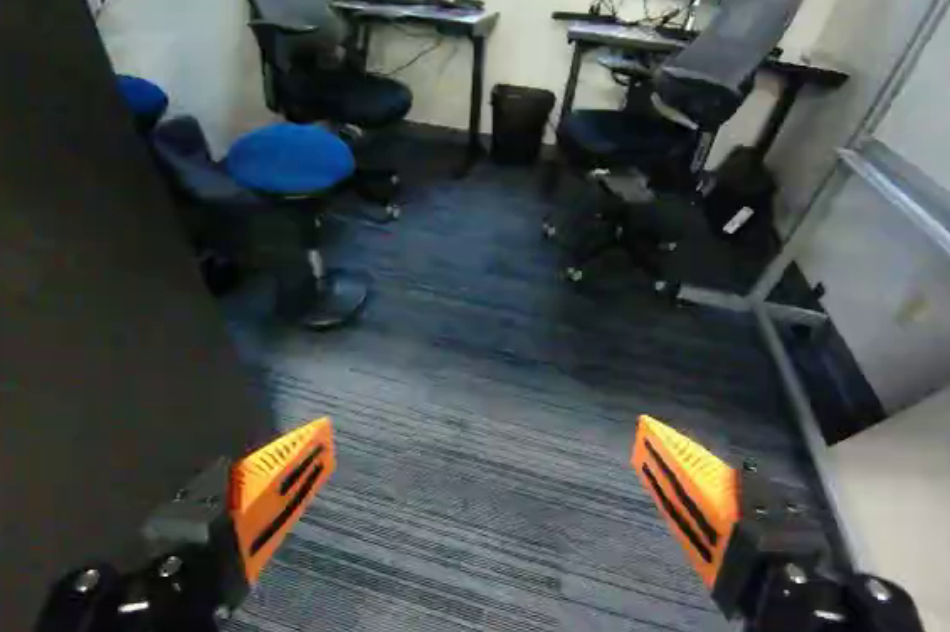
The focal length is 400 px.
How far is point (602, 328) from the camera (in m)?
1.48
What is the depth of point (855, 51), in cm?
165.5
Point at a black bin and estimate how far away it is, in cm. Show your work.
Pixel: (520, 121)
Endpoints: (493, 125), (545, 125)
Apparent size = 545 - 493 = 52 px
True size ≈ 31.8 cm
Depth = focal length × true size / apparent size = 400 × 31.8 / 52 = 244.6 cm
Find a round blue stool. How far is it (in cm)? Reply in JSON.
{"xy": [290, 160], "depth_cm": 104.2}
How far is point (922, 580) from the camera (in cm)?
78.2
